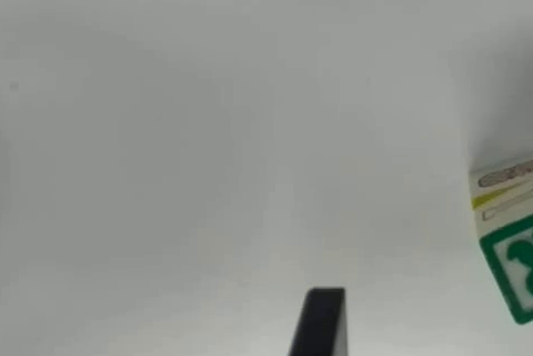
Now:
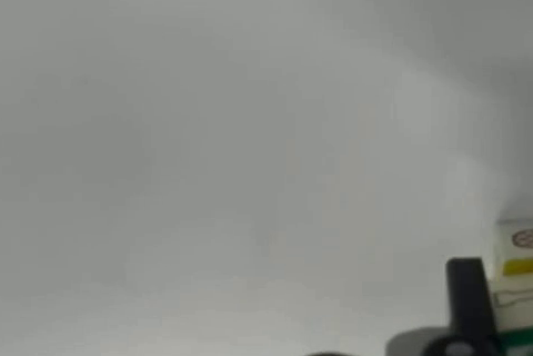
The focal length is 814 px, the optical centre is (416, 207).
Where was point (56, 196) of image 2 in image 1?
[149, 205]
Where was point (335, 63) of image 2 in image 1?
[334, 73]
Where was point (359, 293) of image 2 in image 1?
[381, 239]
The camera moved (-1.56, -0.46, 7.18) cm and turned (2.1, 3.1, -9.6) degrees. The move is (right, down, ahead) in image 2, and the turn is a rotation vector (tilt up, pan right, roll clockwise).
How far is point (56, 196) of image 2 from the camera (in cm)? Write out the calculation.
Same point in image 1: (149, 205)
Lens distortion: small
Corrected for the turn = (149, 205) rotated by (-2.1, -3.1, 9.6) degrees = (101, 186)
Disparity in x = 101 - 56 = 45 px
Pixels from centre = 101 - 416 = -315 px
Depth = (focal length * move right - pixels from centre * move ahead) / disparity = (814 * (-1.56) - (-315) * 7.18) / 45 = (-1269.84 - (-2261.7)) / 45 = 991.86 / 45 = 22.0 cm
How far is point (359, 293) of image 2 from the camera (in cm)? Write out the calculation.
Same point in image 1: (381, 239)
Lens distortion: small
Corrected for the turn = (381, 239) rotated by (-2.1, -3.1, 9.6) degrees = (329, 259)
Disparity in y = 259 - 293 = -34 px
Pixels from centre = 259 - 207 = 52 px
Depth = (focal length * move down - pixels from centre * move ahead) / disparity = (814 * (-0.46) - 52 * 7.18) / (-34) = (-374.44 - 373.36) / (-34) = -747.8 / (-34) = 22.0 cm
